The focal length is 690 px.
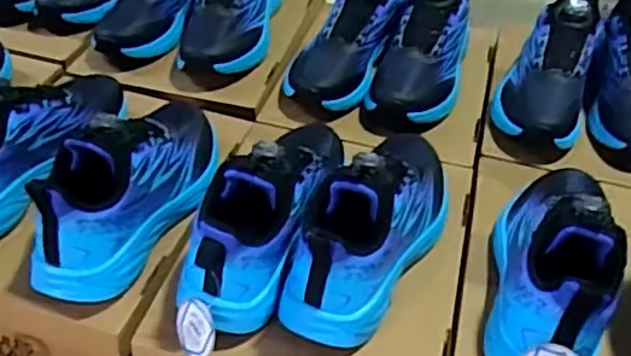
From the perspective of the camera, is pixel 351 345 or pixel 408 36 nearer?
pixel 351 345

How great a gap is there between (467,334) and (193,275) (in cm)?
23.4

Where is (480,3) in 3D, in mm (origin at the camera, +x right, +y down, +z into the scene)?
(260, -276, 1089)

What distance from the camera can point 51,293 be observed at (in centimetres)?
56.0

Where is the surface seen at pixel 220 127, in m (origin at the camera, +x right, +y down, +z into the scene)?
(-0.105, -0.056, 0.749)

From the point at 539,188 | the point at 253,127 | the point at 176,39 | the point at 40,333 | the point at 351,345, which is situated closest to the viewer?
the point at 351,345

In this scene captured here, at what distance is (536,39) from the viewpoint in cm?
81.2

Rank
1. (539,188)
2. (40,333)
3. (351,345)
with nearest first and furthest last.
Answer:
(351,345), (40,333), (539,188)

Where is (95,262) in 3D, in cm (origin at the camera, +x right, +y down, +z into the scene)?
(-17.8, 6.9, 55.2)

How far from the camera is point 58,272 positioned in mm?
545

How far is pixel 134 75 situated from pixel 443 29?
1.221 feet

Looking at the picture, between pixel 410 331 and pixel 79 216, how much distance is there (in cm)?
28.2

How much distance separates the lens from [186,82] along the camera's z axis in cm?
83.5

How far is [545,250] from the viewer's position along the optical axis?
1.763 ft

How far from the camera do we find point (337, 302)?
1.724 ft

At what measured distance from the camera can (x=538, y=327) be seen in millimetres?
507

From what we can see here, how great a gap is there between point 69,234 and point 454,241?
35.0cm

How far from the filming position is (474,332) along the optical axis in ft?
1.907

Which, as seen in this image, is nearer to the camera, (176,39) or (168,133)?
(168,133)

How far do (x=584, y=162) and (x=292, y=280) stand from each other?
1.293ft

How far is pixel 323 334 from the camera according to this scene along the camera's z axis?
53.5 cm

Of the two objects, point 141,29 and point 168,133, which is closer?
point 168,133

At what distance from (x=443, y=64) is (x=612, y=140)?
202 mm
